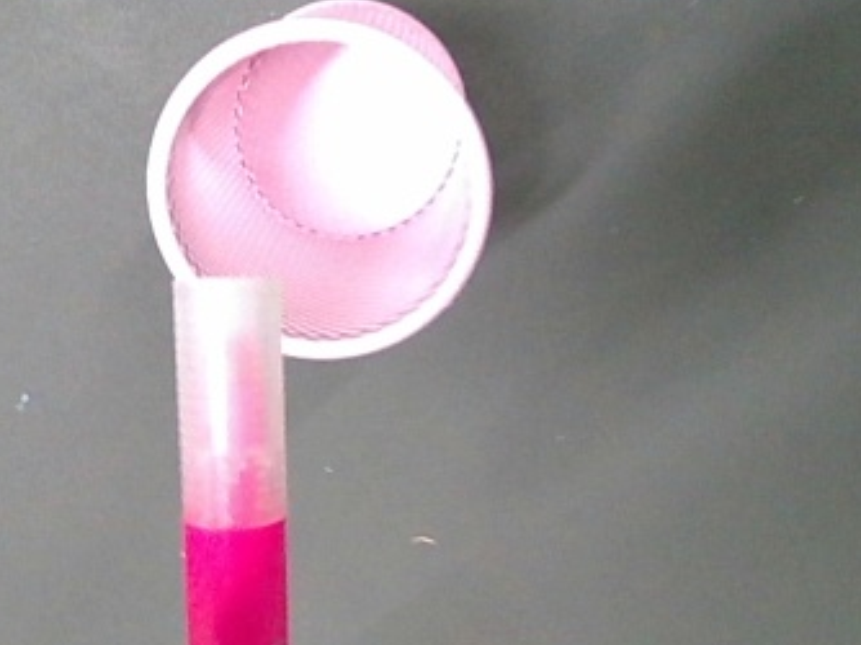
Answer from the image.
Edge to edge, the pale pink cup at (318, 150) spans 3.5 inches.
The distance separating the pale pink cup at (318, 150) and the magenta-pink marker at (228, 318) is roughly 9.0 inches.
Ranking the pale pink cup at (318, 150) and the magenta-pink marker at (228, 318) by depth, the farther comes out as the pale pink cup.
